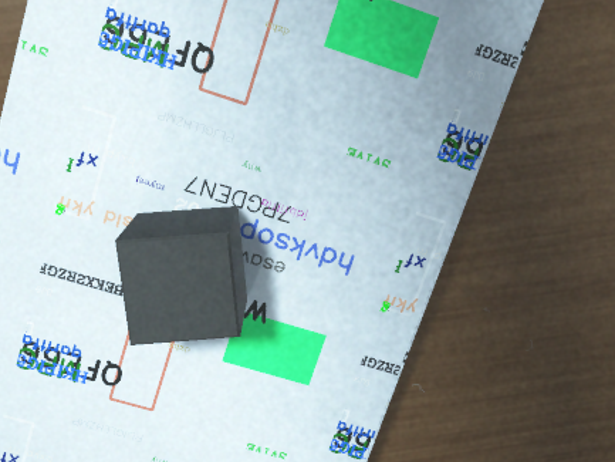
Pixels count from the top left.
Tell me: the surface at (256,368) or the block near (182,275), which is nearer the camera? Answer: the block near (182,275)
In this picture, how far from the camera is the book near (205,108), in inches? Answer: 8 in
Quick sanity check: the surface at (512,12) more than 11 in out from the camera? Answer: no
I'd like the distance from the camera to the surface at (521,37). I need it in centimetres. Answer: 19 cm
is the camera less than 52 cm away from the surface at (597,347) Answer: yes
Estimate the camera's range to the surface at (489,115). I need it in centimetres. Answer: 20 cm
